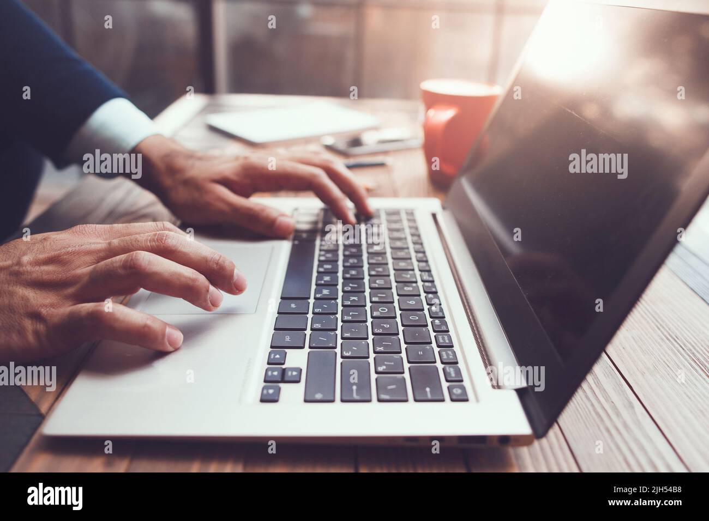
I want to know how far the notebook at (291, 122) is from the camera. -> 839 mm
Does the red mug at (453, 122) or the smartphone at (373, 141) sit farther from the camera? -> The smartphone
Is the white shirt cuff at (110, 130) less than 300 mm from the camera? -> No
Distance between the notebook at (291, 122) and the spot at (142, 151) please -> 260 mm
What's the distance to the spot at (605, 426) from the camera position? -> 391 mm
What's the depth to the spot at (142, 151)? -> 617 mm
